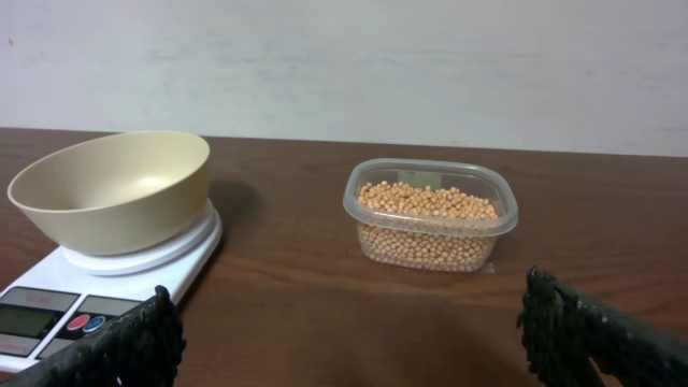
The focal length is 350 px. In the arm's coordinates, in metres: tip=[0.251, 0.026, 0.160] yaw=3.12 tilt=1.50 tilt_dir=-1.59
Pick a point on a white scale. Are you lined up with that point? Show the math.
White scale: pixel (87, 290)
Going straight down, the gripper lands: below the image
Offset right in the image ≈ -0.221 m
Offset up in the image ≈ 0.154 m
Image right, in the arm's axes = (cos(yaw), sin(yaw)) = (cos(3.12), sin(3.12)) = (-1.000, 0.022)
Image up, in the arm's axes = (-sin(yaw), cos(yaw)) = (-0.022, -1.000)
Move = offset right * image right + offset up * image up = -0.221 * (-1.000, 0.022) + 0.154 * (-0.022, -1.000) = (0.218, -0.159) m
Goal = tip + move = (0.251, 0.026) + (0.218, -0.159) = (0.469, -0.133) m
Length of the move = sqrt(0.218^2 + (-0.159)^2) = 0.270 m
Lined up (within 0.02 m)? 0.270 >= 0.02, so no
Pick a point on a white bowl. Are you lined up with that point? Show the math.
White bowl: pixel (113, 188)
Going straight down, the gripper lands: below the image
Offset right in the image ≈ -0.260 m
Offset up in the image ≈ 0.276 m
Image right, in the arm's axes = (cos(yaw), sin(yaw)) = (cos(3.12), sin(3.12)) = (-1.000, 0.022)
Image up, in the arm's axes = (-sin(yaw), cos(yaw)) = (-0.022, -1.000)
Move = offset right * image right + offset up * image up = -0.260 * (-1.000, 0.022) + 0.276 * (-0.022, -1.000) = (0.254, -0.282) m
Goal = tip + move = (0.251, 0.026) + (0.254, -0.282) = (0.505, -0.256) m
Length of the move = sqrt(0.254^2 + (-0.282)^2) = 0.380 m
Lined up (within 0.02 m)? 0.380 >= 0.02, so no
